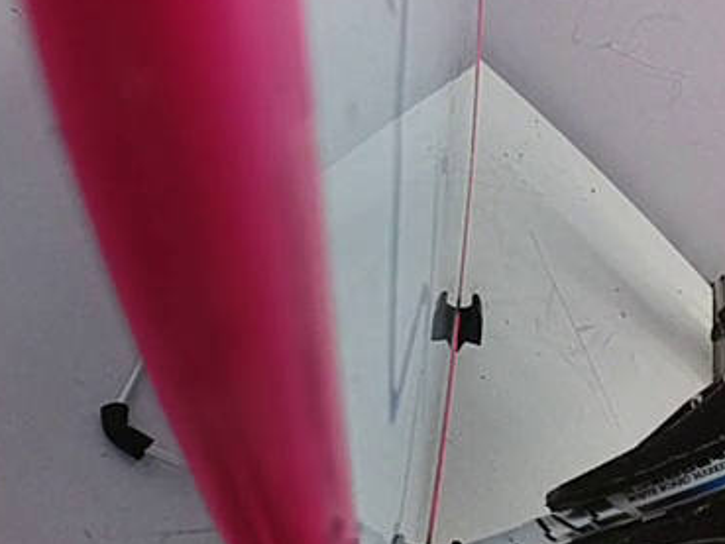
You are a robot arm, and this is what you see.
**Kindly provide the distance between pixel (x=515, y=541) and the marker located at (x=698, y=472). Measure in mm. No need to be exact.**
56 mm

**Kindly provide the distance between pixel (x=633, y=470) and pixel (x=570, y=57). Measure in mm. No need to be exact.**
651 mm

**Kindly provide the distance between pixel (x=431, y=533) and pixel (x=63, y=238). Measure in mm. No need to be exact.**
228 mm

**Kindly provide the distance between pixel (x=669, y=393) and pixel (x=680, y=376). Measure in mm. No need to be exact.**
42 mm

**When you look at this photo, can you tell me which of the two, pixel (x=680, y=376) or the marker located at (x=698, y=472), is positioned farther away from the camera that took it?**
pixel (x=680, y=376)

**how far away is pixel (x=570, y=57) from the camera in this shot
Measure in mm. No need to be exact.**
710 mm

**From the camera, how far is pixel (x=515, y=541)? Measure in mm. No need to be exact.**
175 mm

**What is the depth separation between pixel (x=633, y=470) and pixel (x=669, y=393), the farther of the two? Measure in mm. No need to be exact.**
361 mm

